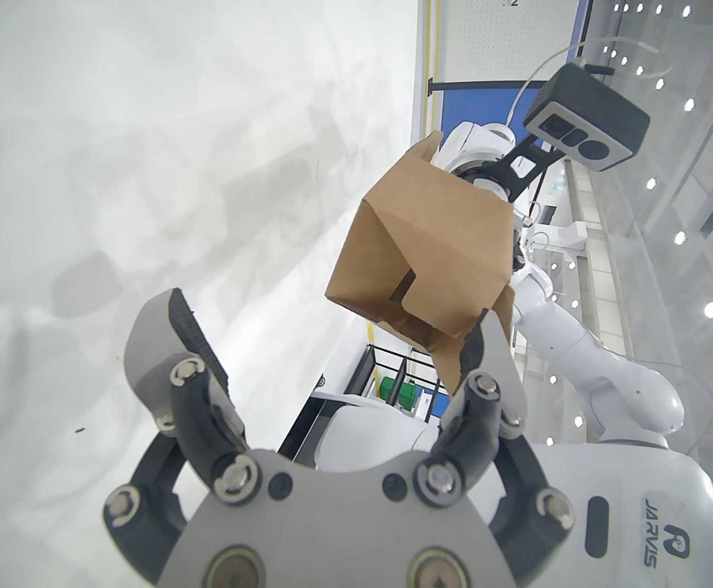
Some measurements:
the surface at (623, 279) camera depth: 404.1 cm
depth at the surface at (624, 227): 421.2 cm
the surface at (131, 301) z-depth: 14.8 cm
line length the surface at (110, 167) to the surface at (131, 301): 7.0 cm
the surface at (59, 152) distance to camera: 10.2 cm
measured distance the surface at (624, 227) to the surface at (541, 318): 596.8 cm
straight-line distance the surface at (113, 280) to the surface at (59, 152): 6.3 cm
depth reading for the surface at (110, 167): 12.2 cm
